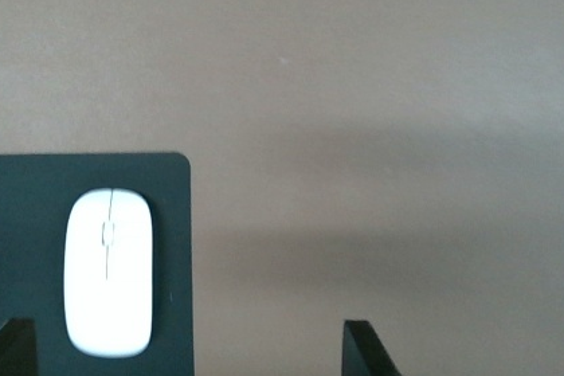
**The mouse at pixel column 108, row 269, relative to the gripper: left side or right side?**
left

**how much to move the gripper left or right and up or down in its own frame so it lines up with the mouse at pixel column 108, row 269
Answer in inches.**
2.6 inches left, then 1.3 inches down

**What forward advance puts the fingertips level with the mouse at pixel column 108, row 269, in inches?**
approx. 7.0 inches

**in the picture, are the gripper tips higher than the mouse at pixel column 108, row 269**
no

